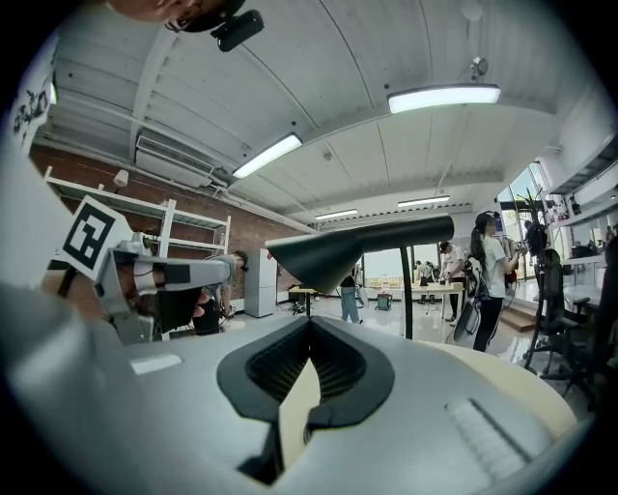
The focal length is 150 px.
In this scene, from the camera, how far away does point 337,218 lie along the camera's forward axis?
4452mm

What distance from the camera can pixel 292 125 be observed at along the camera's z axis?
4.489 ft

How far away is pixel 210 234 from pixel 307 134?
2.260 meters

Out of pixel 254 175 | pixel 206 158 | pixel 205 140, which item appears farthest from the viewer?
pixel 254 175

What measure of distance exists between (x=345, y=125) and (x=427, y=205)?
334.2 centimetres

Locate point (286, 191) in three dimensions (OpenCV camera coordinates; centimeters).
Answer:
(-53.5, -114.8, 294.7)

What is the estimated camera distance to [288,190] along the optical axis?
114.29 inches

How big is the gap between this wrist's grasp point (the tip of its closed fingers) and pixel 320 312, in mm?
3272

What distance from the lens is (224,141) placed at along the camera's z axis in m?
1.490

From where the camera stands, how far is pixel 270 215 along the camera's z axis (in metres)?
3.333

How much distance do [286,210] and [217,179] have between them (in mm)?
1914

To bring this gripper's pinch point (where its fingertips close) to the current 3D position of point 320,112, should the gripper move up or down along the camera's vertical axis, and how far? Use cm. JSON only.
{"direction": "up", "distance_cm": 145.1}

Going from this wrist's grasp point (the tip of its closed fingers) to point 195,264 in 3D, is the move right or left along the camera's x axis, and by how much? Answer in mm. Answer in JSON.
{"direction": "left", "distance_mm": 107}

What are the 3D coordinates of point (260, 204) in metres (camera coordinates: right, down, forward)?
(-1.286, -1.046, 3.461)

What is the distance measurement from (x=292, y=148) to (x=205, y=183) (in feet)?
5.313

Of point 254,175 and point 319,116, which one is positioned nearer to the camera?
point 319,116

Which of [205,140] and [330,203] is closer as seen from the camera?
[205,140]

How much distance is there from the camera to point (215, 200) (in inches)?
96.77

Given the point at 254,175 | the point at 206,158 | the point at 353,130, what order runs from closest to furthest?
1. the point at 353,130
2. the point at 206,158
3. the point at 254,175

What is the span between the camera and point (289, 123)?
133.9 centimetres

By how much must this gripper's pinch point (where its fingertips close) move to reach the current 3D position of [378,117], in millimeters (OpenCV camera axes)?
(626, -1258, 925)

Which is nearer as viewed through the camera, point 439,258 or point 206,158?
point 206,158

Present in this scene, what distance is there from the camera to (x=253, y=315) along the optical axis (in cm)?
254.2

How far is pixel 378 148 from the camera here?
1676 millimetres

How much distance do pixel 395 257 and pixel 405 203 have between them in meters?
1.927

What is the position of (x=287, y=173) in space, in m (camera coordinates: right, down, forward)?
(-0.417, -1.244, 2.325)

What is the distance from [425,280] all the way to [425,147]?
6.754ft
